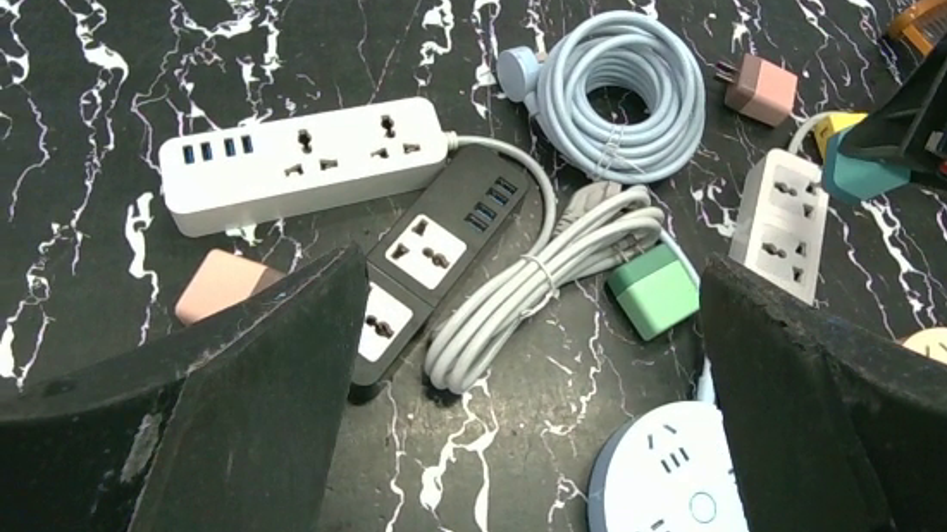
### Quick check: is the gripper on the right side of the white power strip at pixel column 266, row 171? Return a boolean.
True

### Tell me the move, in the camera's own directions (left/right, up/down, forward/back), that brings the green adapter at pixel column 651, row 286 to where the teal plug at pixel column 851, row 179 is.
Right 4.5in / up 2.5in / back 0.6in.

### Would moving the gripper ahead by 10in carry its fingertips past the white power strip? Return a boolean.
True

